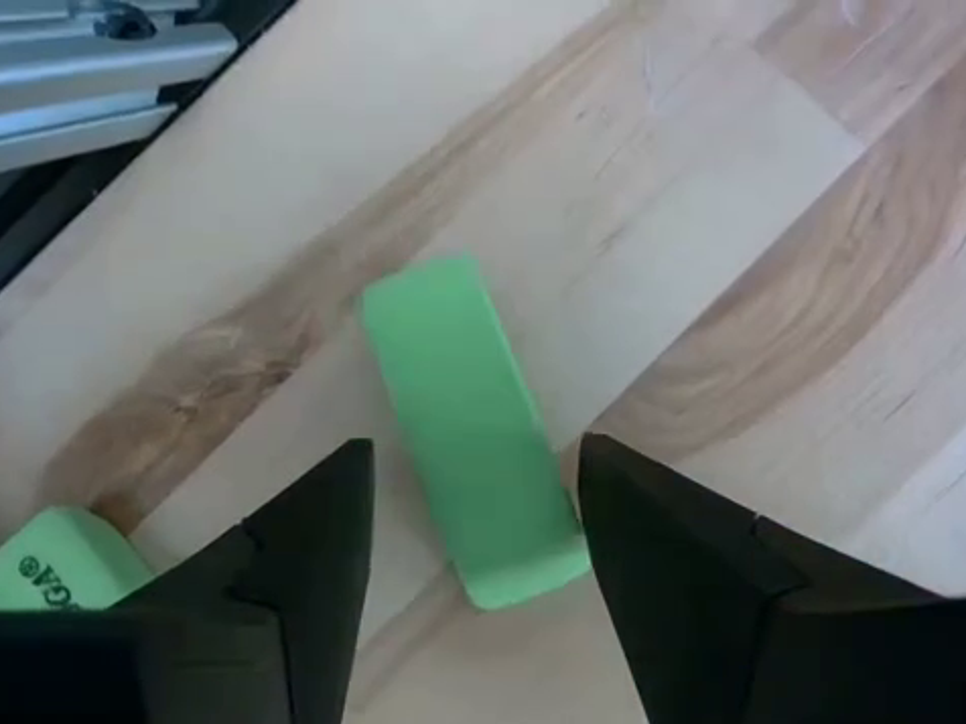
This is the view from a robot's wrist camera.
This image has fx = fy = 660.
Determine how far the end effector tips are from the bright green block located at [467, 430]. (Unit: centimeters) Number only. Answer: 1.3
